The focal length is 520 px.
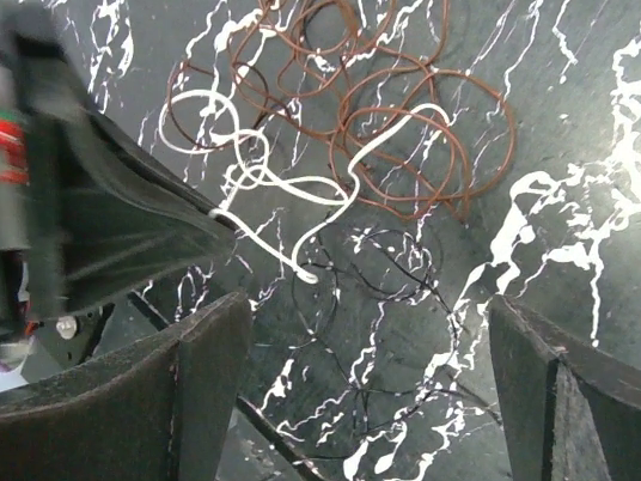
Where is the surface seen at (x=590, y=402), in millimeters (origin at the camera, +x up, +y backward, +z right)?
(-24, -71, 40)

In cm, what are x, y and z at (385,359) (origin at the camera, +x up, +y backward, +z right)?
(-6.7, -28.7, 3.7)

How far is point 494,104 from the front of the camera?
0.830ft

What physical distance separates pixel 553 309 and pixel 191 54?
0.907 ft

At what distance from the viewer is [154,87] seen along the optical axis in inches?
14.71

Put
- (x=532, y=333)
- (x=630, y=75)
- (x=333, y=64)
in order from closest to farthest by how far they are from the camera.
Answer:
(x=532, y=333), (x=630, y=75), (x=333, y=64)

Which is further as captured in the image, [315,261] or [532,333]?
[315,261]

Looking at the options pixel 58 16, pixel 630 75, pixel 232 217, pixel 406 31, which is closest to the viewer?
pixel 630 75

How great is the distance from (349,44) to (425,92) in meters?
0.055

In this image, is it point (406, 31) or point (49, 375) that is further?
point (49, 375)

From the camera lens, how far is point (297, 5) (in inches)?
12.32

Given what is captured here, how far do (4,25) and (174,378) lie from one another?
4.92 inches

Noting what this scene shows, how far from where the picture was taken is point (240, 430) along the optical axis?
1.128ft

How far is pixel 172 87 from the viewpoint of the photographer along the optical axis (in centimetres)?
36.5

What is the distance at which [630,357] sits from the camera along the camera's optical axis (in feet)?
0.728

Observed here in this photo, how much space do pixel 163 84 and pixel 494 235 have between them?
0.248m

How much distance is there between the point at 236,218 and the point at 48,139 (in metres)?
0.191

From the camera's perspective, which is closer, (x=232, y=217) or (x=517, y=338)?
(x=517, y=338)

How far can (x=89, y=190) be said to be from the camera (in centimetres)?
18.2

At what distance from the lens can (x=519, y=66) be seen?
0.808 feet

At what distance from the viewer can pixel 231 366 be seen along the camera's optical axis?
0.450ft

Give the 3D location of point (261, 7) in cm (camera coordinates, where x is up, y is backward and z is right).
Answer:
(14.3, -32.7, -3.5)

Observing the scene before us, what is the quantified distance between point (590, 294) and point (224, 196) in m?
0.226
